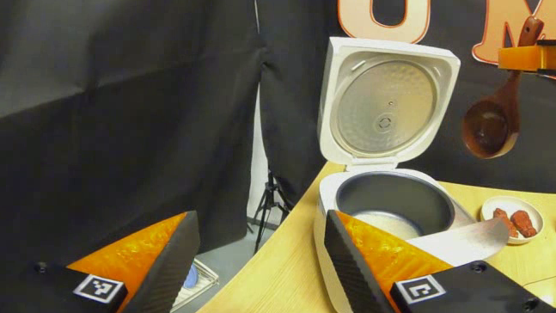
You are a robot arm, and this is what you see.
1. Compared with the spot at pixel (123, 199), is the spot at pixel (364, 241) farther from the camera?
No.
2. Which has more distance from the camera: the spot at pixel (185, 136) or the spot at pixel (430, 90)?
The spot at pixel (185, 136).
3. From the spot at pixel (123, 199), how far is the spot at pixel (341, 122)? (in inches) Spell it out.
Twenty inches.
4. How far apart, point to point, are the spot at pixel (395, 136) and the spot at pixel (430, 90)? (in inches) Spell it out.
Five inches.
